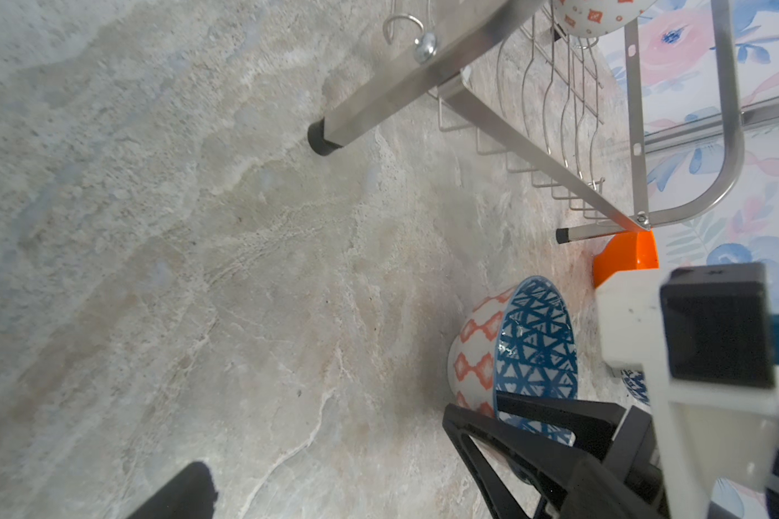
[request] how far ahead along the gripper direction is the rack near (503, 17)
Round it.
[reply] ~7 cm
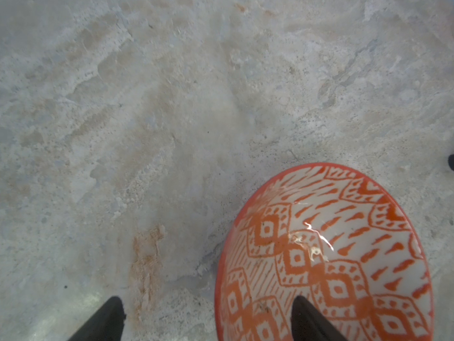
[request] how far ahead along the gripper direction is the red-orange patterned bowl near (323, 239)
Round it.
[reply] ~6 cm
